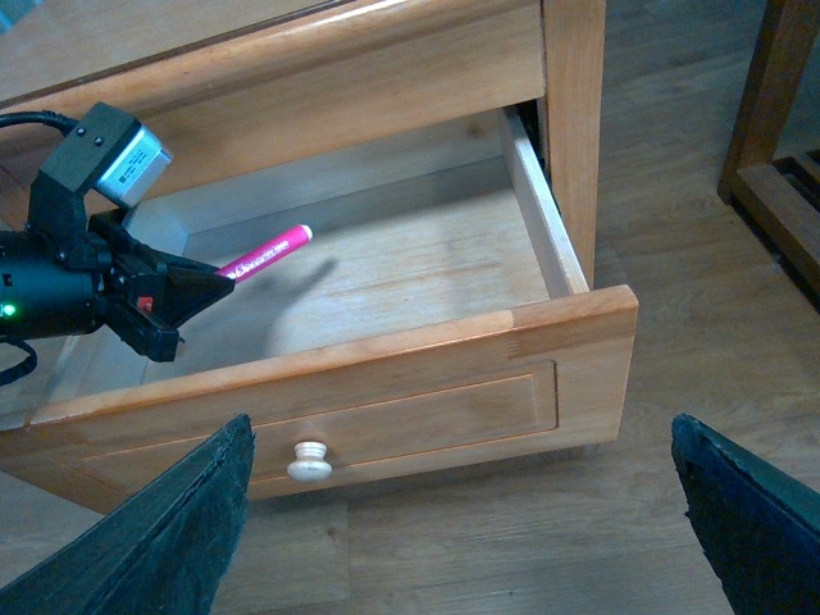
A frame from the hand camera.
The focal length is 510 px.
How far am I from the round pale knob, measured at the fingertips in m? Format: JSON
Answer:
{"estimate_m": 0.207}
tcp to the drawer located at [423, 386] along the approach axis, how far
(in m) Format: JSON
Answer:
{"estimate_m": 0.128}
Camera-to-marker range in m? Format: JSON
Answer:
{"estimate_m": 0.409}
